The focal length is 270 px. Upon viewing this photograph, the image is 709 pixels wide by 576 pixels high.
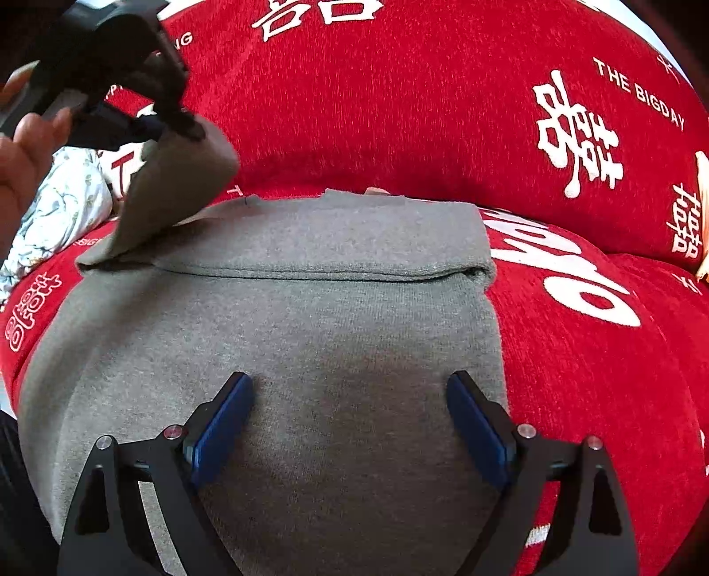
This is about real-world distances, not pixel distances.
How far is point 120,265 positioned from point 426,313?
31.8 cm

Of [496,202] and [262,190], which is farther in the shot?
[262,190]

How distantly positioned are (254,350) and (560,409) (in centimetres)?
16.2

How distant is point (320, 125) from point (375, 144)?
0.266ft

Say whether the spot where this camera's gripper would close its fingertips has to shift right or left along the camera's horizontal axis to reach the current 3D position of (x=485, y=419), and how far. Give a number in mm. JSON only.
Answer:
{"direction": "right", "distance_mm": 44}

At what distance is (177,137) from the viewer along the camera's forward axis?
0.149 metres

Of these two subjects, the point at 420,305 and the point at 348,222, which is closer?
the point at 420,305

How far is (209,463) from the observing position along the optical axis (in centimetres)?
6.5

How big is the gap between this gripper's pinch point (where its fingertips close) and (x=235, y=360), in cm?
6.1

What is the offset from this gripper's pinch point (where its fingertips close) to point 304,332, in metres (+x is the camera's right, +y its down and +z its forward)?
(-0.025, -0.020, 0.016)

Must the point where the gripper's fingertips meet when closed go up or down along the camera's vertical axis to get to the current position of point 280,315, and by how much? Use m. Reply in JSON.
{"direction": "up", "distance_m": 0.029}

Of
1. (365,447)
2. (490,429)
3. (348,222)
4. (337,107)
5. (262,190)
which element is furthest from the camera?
(262,190)

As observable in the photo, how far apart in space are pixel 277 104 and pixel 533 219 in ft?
1.354

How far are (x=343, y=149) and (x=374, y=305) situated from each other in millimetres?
271

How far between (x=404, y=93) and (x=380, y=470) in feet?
1.261

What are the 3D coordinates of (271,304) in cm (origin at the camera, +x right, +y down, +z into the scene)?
(-4.7, 0.1, 16.4)

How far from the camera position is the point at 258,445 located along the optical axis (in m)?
0.099

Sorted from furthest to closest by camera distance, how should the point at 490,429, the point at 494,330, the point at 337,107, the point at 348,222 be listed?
the point at 337,107 → the point at 348,222 → the point at 494,330 → the point at 490,429

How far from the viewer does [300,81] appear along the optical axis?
11.44 inches

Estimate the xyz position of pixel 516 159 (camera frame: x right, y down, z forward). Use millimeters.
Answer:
(222, -188, 273)

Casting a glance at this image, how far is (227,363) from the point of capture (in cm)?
13.1

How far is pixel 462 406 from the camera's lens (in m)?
0.093

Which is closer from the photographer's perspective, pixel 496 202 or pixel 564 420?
pixel 564 420

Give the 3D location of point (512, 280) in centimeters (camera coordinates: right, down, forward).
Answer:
(12.7, -1.7, 18.5)

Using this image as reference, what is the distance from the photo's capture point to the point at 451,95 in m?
0.258

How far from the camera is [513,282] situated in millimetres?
184

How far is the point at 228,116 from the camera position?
33.2cm
